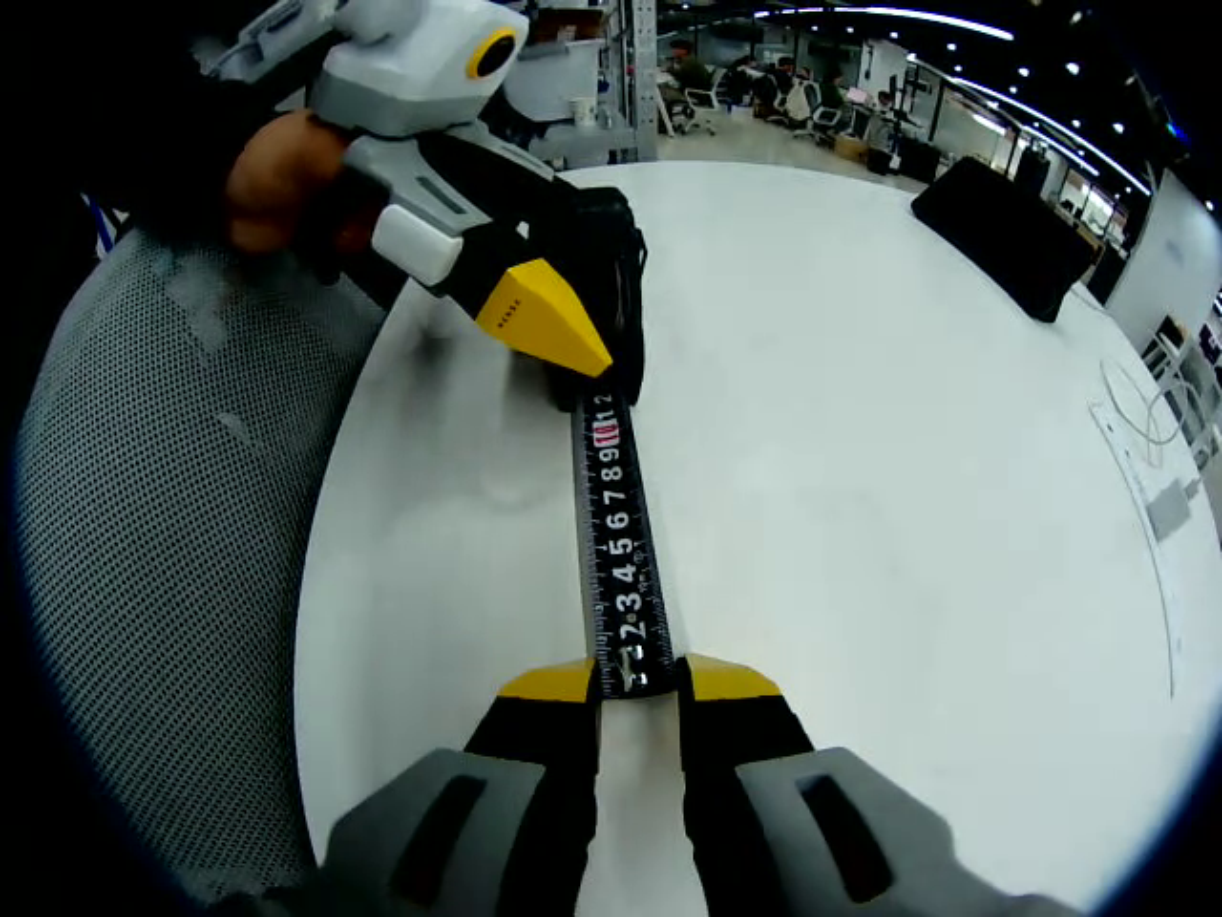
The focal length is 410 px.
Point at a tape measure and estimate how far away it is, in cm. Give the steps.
Position in the image: (621, 587)
Endpoints: (580, 550), (650, 538)
Size in the image = √((650 − 580)² + (550 − 538)²) = 71 px
Actual size ≈ 2.4 cm
Depth = focal length × actual size / size in the image = 410 × 2.4 / 71 = 13.9 cm
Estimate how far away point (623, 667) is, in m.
0.112
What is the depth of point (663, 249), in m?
0.264
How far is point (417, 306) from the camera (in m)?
0.250
